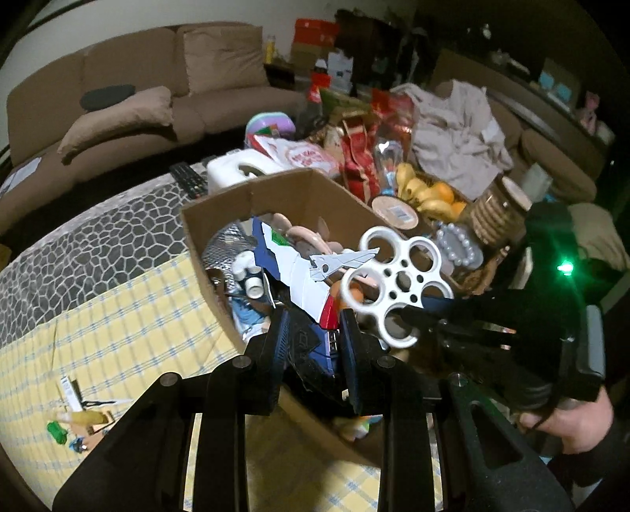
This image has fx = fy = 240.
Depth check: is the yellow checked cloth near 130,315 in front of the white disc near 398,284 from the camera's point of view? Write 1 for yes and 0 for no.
0

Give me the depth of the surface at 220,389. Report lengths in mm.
66 mm.

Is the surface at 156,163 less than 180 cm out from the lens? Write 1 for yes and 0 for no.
1

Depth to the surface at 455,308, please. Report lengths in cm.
It's about 17.9 cm away.

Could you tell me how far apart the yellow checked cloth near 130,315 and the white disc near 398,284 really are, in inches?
Roughly 14.1 in.

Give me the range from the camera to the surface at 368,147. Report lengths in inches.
Maybe 17.4 in.

